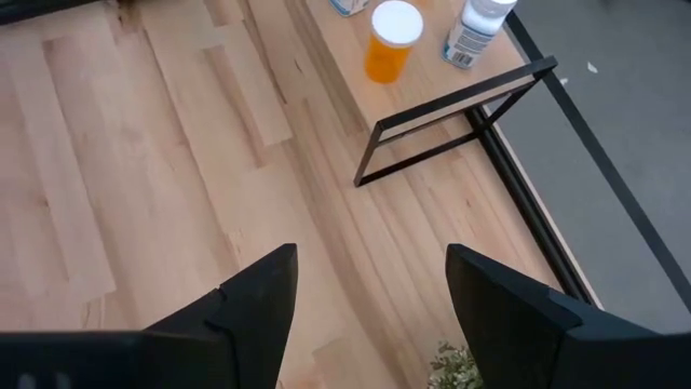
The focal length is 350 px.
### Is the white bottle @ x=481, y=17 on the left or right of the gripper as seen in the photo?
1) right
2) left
1

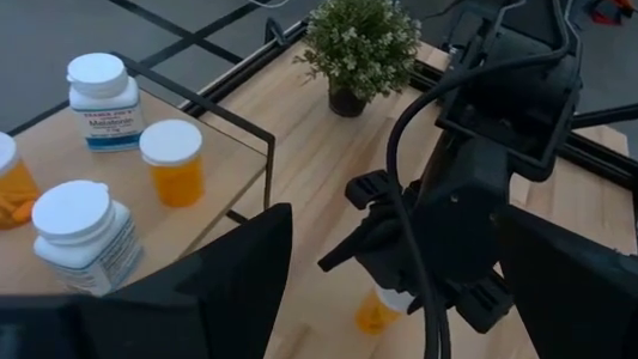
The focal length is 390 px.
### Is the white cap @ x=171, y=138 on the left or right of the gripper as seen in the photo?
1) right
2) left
2

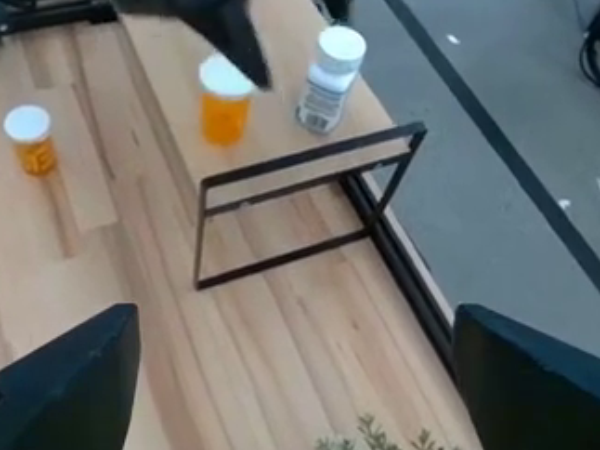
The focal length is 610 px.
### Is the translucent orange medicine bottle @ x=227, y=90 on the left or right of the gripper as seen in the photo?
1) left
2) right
1

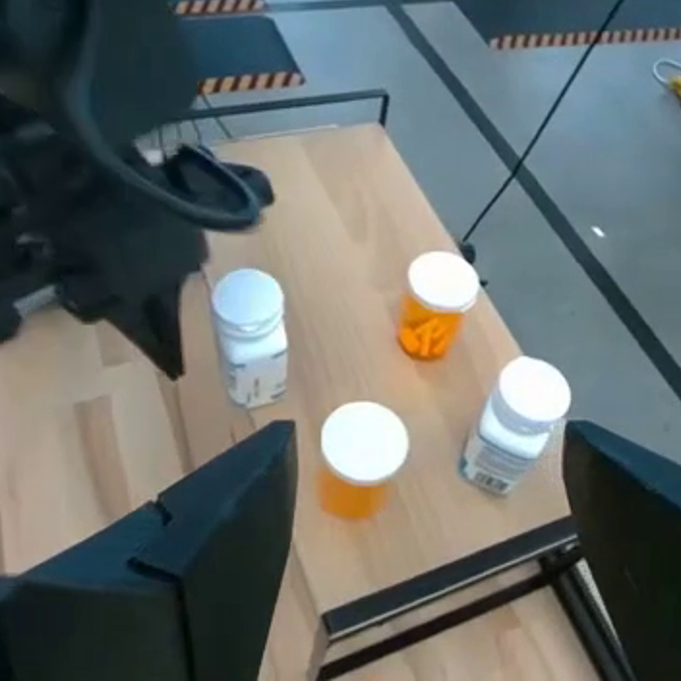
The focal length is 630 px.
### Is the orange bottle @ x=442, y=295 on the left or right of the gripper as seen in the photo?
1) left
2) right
2

